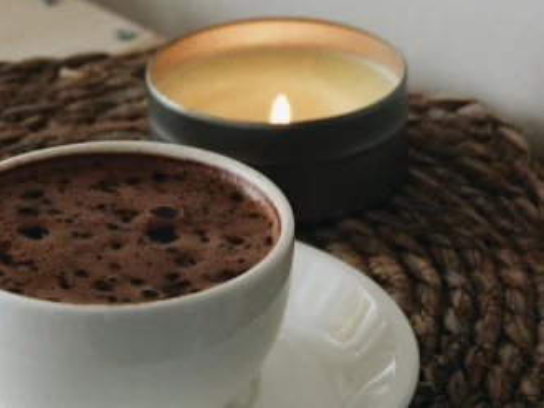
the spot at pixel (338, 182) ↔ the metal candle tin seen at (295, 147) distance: 2 cm
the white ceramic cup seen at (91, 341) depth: 60 cm
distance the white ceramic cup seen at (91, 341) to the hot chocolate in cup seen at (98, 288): 2 cm
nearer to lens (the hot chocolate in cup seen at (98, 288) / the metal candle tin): the hot chocolate in cup
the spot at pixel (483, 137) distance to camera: 83 cm
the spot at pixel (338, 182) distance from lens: 77 cm
